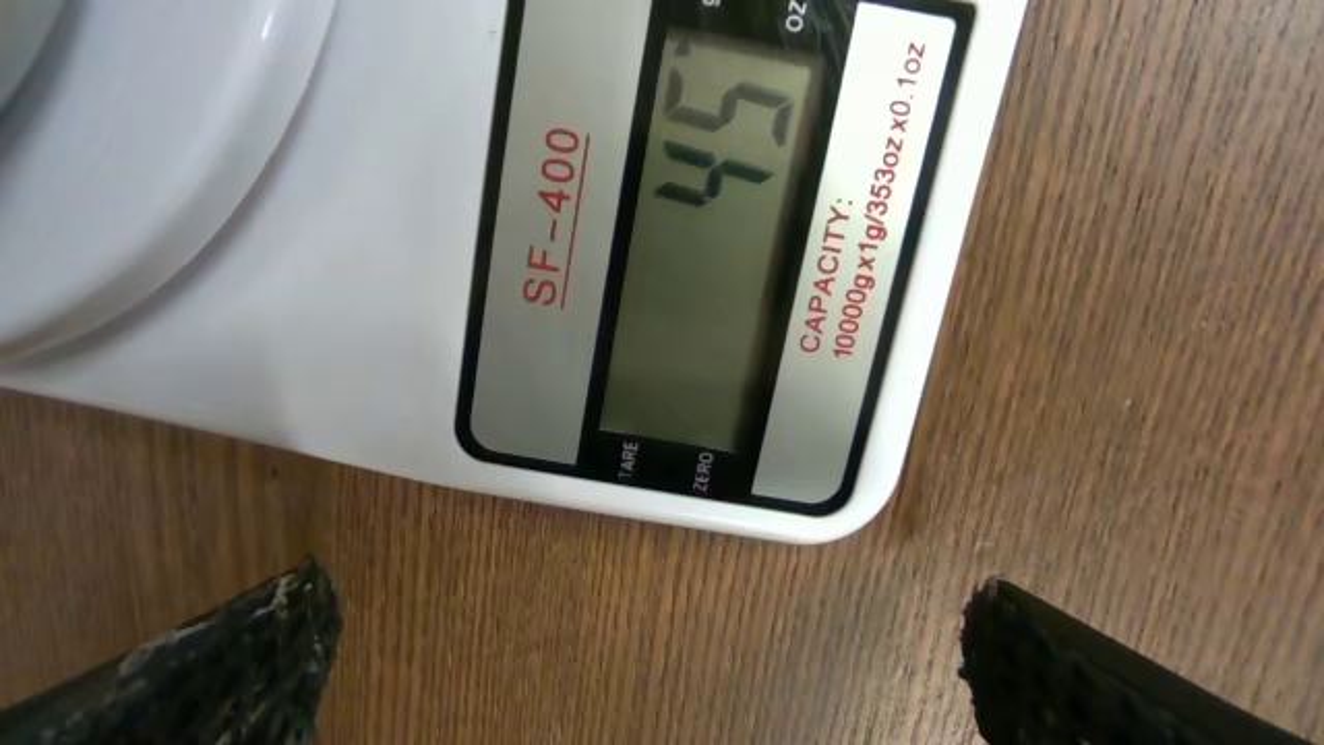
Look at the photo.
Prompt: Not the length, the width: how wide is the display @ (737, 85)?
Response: 20mm

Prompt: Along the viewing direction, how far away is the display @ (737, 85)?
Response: 83mm

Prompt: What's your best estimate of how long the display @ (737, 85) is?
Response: 52mm

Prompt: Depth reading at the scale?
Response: 87mm

